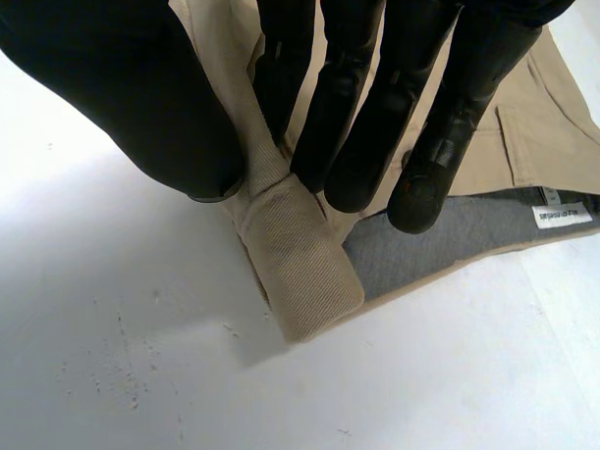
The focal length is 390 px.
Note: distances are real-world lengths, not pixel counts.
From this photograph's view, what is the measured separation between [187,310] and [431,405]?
125 mm

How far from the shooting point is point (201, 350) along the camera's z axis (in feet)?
0.492

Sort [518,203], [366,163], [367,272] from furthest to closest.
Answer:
[518,203] > [367,272] > [366,163]

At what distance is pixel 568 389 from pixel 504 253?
0.087 m

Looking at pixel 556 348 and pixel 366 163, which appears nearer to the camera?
pixel 366 163

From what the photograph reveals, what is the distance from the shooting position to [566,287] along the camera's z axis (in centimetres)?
26.9

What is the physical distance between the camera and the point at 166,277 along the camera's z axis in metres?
0.154

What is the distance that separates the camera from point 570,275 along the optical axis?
0.276 metres

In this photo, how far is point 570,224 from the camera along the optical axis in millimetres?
298

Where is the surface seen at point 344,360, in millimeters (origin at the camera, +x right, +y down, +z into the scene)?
(20, 61, 175)

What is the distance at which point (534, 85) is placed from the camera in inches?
13.90

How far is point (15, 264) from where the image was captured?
134 millimetres

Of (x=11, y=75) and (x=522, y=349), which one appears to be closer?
(x=11, y=75)

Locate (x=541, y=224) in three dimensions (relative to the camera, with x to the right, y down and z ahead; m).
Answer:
(0.176, -0.001, 0.282)

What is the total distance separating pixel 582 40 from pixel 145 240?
578 millimetres

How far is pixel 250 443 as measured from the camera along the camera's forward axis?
14.6 cm

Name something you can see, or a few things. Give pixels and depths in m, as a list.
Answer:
- table (132,363): 0.138 m
- small white label (563,214): 0.300 m

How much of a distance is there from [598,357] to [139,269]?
0.288 meters
